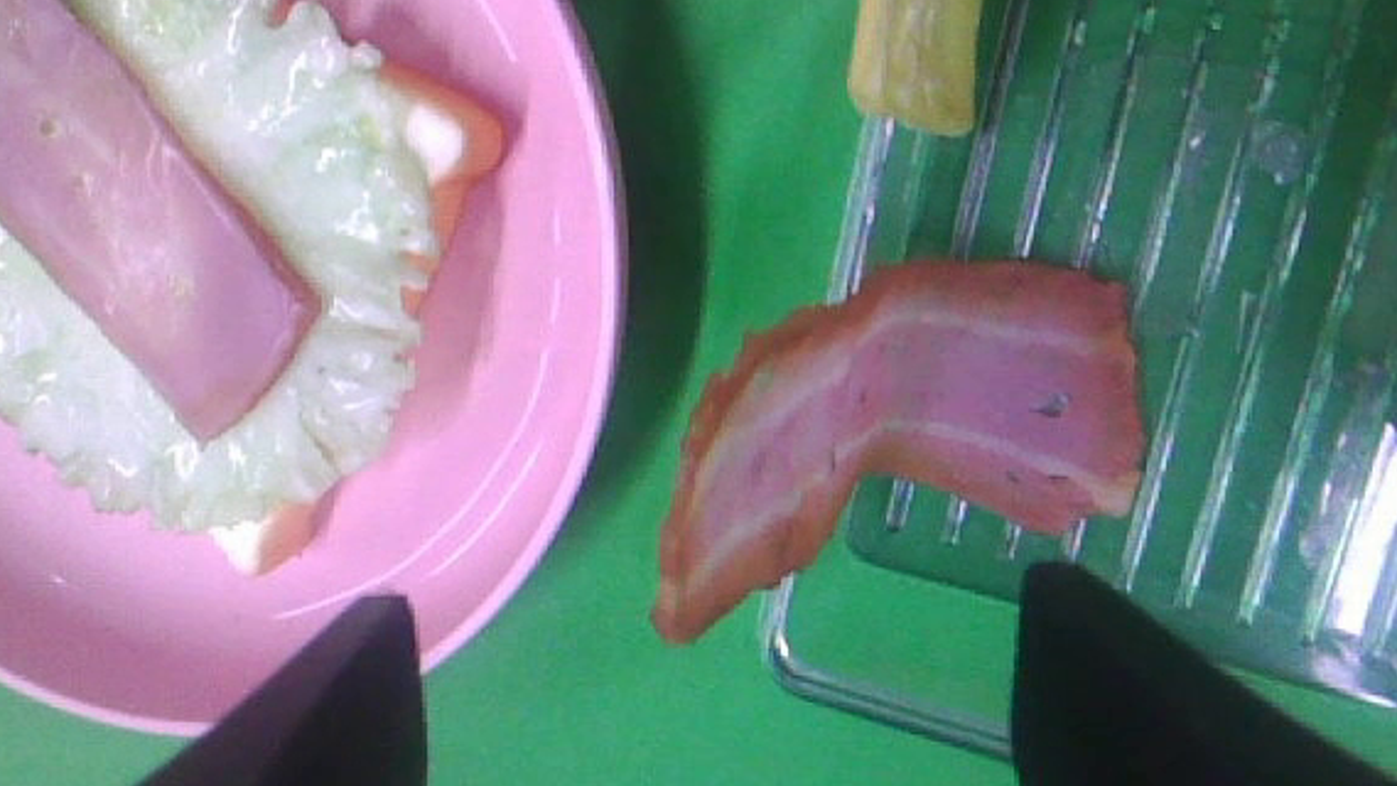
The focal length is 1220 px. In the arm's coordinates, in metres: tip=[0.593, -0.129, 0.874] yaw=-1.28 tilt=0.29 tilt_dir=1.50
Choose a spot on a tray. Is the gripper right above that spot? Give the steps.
Tray: at (1231, 60)
Going straight down, the gripper lands at: (801, 457)
Offset right in the image ~ 0.062 m
Offset up in the image ~ 0.054 m
Image right, in the arm's axes = (cos(yaw), sin(yaw)) = (cos(-1.28), sin(-1.28)) = (0.287, -0.958)
Image up, in the arm's axes = (-sin(yaw), cos(yaw)) = (0.958, 0.287)
Move = offset right * image right + offset up * image up = 0.062 * (0.287, -0.958) + 0.054 * (0.958, 0.287) = (0.070, -0.044) m
Goal = tip + move = (0.593, -0.129) + (0.070, -0.044) = (0.663, -0.173) m
Distance to move = sqrt(0.070**2 + (-0.044)**2) = 0.083 m
Lined up (within 0.02 m)? 0.083 >= 0.02, so no
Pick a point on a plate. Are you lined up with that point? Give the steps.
Plate: at (119, 620)
Going straight down, the gripper lands at: (801, 457)
Offset right in the image ~ -0.162 m
Offset up in the image ~ -0.073 m
Image right, in the arm's axes = (cos(yaw), sin(yaw)) = (cos(-1.28), sin(-1.28)) = (0.287, -0.958)
Image up, in the arm's axes = (-sin(yaw), cos(yaw)) = (0.958, 0.287)
Move = offset right * image right + offset up * image up = -0.162 * (0.287, -0.958) + (-0.073) * (0.958, 0.287) = (-0.116, 0.134) m
Goal = tip + move = (0.593, -0.129) + (-0.116, 0.134) = (0.477, 0.005) m
Distance to move = sqrt((-0.116)**2 + 0.134**2) = 0.177 m
Lined up (within 0.02 m)? 0.177 >= 0.02, so no
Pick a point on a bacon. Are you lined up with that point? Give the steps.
Bacon: at (25, 104)
Going straight down, the gripper lands at: (801, 457)
Offset right in the image ~ -0.163 m
Offset up in the image ~ 0.042 m
Image right, in the arm's axes = (cos(yaw), sin(yaw)) = (cos(-1.28), sin(-1.28)) = (0.287, -0.958)
Image up, in the arm's axes = (-sin(yaw), cos(yaw)) = (0.958, 0.287)
Move = offset right * image right + offset up * image up = -0.163 * (0.287, -0.958) + 0.042 * (0.958, 0.287) = (-0.007, 0.168) m
Goal = tip + move = (0.593, -0.129) + (-0.007, 0.168) = (0.586, 0.039) m
Distance to move = sqrt((-0.007)**2 + 0.168**2) = 0.168 m
Lined up (within 0.02 m)? 0.168 >= 0.02, so no
